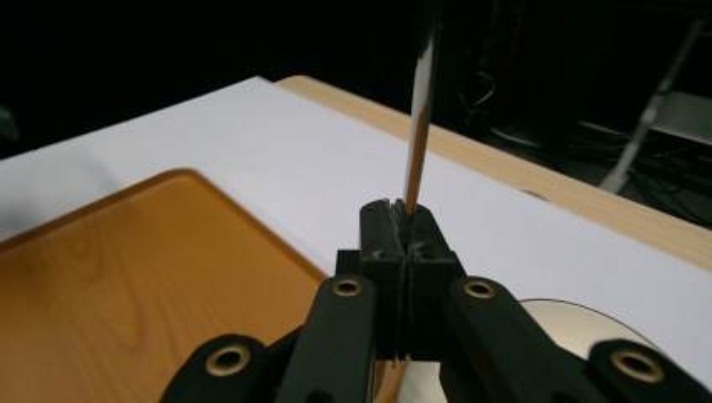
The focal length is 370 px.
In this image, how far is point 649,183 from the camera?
1495mm

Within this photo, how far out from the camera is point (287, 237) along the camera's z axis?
371mm

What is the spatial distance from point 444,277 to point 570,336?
19.1 centimetres

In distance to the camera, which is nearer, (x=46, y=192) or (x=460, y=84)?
(x=46, y=192)

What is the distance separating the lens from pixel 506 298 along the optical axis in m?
0.065

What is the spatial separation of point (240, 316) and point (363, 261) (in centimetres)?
25.4

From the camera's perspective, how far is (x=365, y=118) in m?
0.598

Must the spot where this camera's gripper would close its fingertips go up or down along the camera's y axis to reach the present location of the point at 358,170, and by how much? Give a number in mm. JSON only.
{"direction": "up", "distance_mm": 45}

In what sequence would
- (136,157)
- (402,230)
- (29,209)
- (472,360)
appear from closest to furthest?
(472,360) < (402,230) < (29,209) < (136,157)

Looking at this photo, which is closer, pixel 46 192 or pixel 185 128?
pixel 46 192

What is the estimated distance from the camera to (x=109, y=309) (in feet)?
1.010

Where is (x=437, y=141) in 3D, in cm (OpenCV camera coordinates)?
(12.1, -8.8, 53.8)

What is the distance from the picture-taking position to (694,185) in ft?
4.852

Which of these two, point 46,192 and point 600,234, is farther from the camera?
point 46,192

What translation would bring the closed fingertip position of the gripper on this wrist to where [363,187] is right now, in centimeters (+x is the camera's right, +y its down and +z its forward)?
(0.1, -2.3, 31.8)

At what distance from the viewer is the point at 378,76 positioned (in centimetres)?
153.9

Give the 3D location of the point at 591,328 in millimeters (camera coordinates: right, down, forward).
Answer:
(138, 74, 211)

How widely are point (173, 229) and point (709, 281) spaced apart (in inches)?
19.76

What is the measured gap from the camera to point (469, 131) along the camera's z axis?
1654 millimetres

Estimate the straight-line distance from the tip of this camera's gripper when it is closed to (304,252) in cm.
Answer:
25.3

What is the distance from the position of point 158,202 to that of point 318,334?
0.423 meters

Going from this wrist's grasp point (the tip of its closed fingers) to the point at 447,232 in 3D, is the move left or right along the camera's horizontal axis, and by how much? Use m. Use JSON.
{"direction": "right", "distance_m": 0.084}

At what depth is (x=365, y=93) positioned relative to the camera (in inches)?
60.62

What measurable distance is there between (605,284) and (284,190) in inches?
13.11

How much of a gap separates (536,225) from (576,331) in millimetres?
173

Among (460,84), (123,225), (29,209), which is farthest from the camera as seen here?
(460,84)

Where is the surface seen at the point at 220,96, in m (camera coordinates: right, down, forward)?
(-0.240, -0.187, 0.648)
